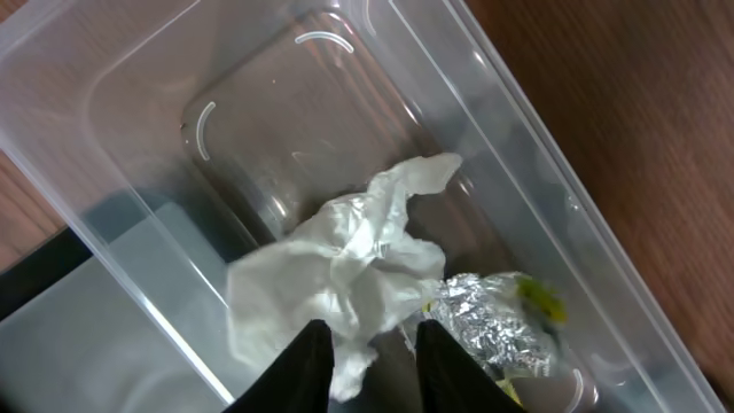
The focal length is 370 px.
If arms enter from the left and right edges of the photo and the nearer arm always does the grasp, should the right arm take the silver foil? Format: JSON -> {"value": "yes"}
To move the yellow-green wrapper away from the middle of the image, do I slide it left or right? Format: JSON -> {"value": "right"}
